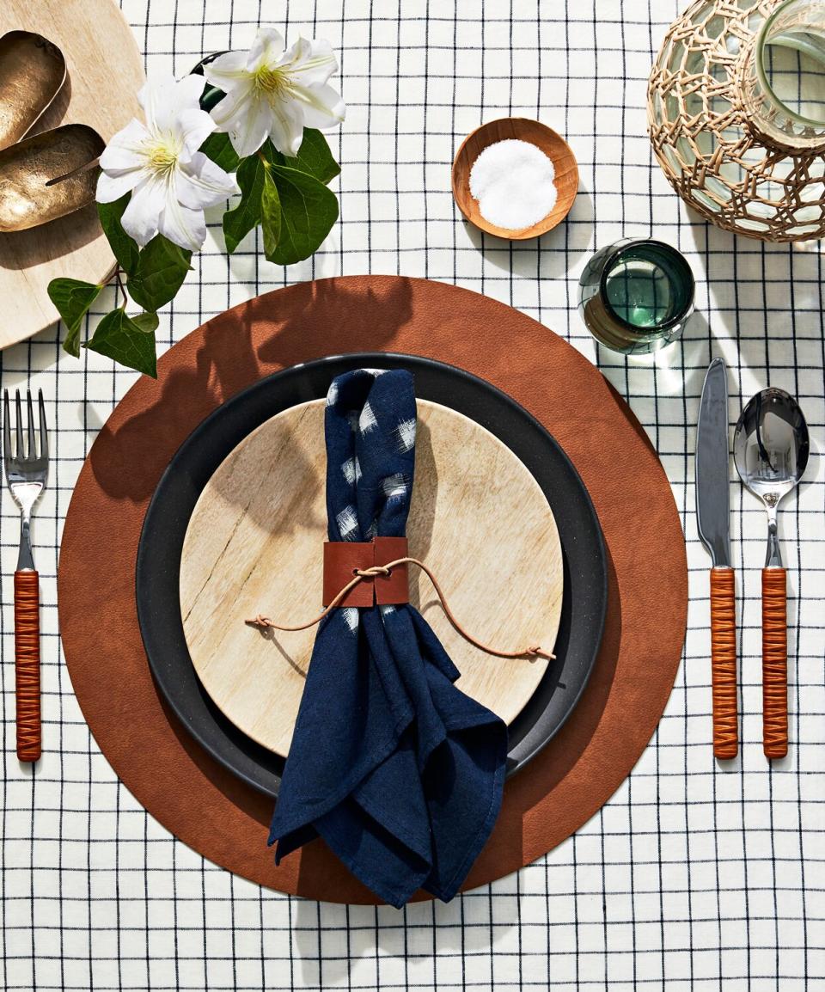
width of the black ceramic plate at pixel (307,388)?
Around 0.274 m across.
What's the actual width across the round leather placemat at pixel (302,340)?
Approximately 0.377 m.
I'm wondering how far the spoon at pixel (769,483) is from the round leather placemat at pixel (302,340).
Estimated: 0.296 m.
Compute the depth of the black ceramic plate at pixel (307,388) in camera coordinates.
The camera is 0.820 m from the black ceramic plate at pixel (307,388).
